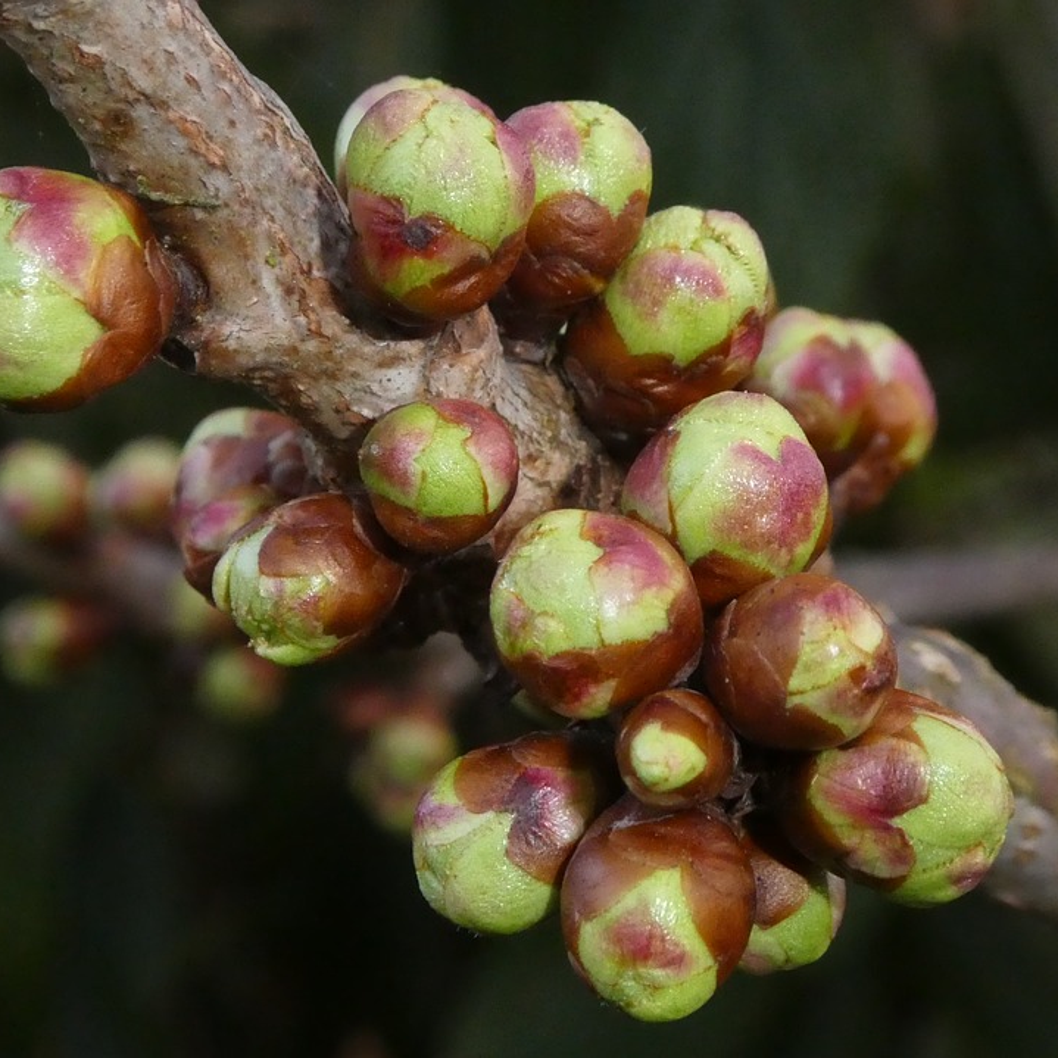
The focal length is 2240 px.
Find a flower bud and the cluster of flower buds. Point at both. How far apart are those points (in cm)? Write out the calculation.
Flower bud: pixel (34, 290), depth ≈ 5.1 cm
Cluster of flower buds: pixel (668, 581), depth ≈ 5.4 cm
Gap in the image plane ≈ 1.6 cm
Depth gap = 5.4 − 5.1 = 0.3 cm
Total distance = √(gap in the image plane² + depth gap²) = √(1.6² + 0.3²) = 1.6 cm
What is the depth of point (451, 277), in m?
0.054
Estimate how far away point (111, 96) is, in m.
0.050
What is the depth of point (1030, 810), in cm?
6.1
